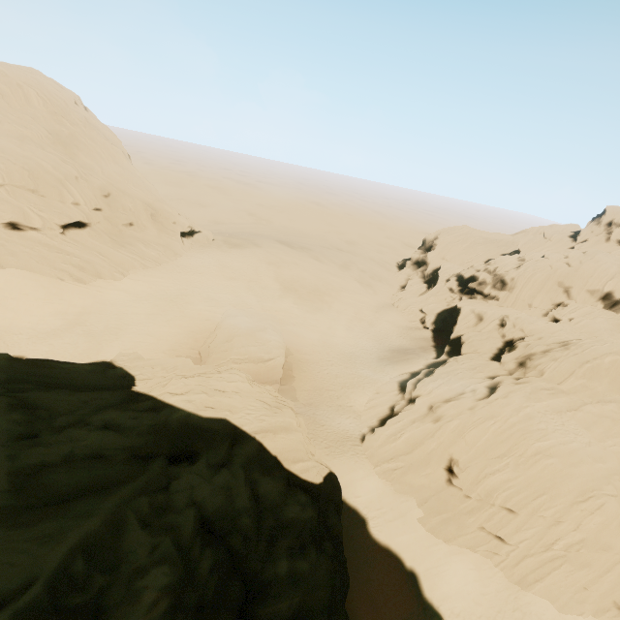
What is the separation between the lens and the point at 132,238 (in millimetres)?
41188

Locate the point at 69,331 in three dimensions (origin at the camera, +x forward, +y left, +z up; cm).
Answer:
(3116, 2419, -219)

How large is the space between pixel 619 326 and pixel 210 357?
47.5m

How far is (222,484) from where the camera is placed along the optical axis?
1327 cm

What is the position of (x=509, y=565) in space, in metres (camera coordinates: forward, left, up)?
(23.30, -14.96, -19.18)

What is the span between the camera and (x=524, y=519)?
2214 centimetres

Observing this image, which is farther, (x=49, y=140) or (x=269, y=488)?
(x=49, y=140)

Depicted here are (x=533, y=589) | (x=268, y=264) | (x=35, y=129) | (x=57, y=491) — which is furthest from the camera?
(x=268, y=264)

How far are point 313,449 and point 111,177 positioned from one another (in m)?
43.3

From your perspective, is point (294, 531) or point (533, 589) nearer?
point (294, 531)

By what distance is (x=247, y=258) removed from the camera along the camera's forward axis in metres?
50.5

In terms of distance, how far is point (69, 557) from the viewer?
888 centimetres

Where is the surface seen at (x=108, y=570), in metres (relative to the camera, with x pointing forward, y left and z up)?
(9.25, 6.03, -7.76)

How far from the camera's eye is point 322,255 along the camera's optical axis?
7031 centimetres

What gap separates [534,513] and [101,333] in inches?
1575

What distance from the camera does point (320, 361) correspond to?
3853cm

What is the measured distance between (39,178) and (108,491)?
122 feet

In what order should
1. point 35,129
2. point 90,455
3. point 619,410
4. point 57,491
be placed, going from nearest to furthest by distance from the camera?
point 57,491 < point 90,455 < point 619,410 < point 35,129

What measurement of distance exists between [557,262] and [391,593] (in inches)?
1787

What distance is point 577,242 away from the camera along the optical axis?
50375 millimetres

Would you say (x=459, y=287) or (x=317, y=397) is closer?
(x=317, y=397)

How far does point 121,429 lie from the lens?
14.3 meters

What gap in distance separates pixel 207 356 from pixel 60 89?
132 feet
